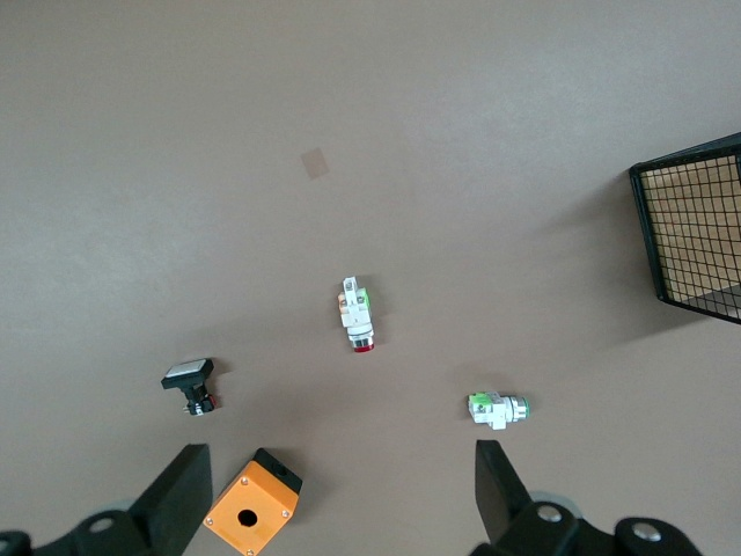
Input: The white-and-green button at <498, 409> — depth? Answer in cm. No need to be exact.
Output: 50 centimetres
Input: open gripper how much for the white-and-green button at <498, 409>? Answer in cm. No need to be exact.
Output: 4 centimetres
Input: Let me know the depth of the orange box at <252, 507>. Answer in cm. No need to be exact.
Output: 49 centimetres
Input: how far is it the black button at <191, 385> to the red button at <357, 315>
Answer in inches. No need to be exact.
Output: 8 inches
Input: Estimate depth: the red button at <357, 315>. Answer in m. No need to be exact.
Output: 0.48 metres
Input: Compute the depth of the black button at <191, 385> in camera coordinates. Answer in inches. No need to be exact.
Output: 20 inches
